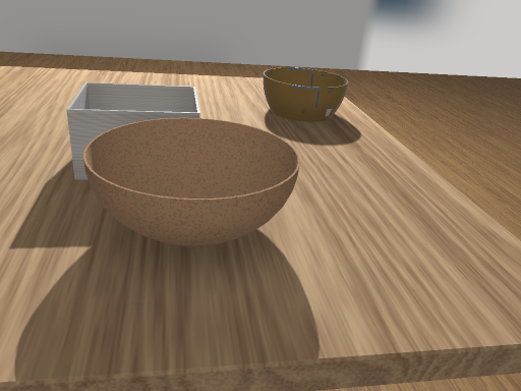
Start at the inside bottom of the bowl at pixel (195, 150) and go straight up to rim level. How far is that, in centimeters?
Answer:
7.1 cm
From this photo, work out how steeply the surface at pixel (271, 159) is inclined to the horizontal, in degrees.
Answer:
72 degrees
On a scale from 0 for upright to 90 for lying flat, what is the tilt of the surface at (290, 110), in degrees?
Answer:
24 degrees
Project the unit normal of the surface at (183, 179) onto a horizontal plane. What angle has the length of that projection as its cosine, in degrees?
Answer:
50 degrees
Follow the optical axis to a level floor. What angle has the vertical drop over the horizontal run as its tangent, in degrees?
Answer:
27 degrees
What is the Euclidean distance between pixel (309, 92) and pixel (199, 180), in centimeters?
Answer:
30.9 cm
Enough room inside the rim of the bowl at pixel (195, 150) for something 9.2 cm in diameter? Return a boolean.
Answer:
true
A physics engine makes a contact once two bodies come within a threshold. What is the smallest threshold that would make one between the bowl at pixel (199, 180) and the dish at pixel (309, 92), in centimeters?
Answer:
26.5 cm
